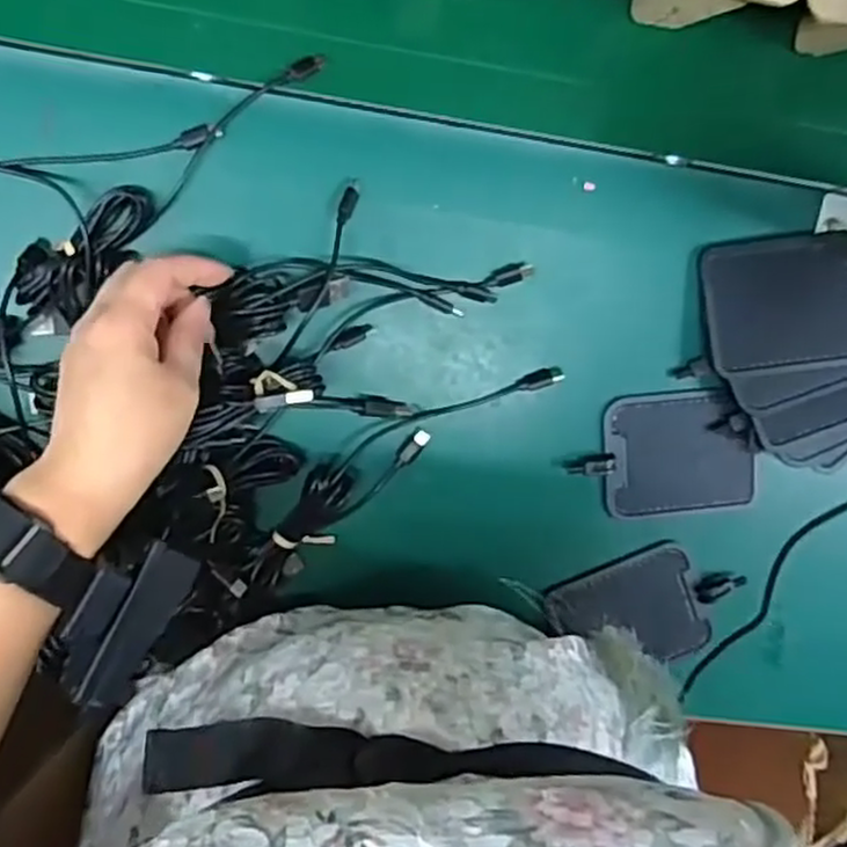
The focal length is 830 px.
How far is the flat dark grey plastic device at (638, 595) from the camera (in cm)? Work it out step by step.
Opposite edges: (550, 624), (689, 568)
Real span ≈ 9.5 cm
Span in the image = √((689 - 550)² + (624 - 568)²) = 150 px
Distance from the camera = focal length · real span / span in the image = 830 · 9.5 / 150 = 52.6 cm
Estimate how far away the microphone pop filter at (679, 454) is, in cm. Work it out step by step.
Opposite edges: (602, 449), (756, 449)
Real span ≈ 9.6 cm
Span in the image = 756 - 602 = 154 px
Distance from the camera = focal length · real span / span in the image = 830 · 9.6 / 154 = 51.7 cm
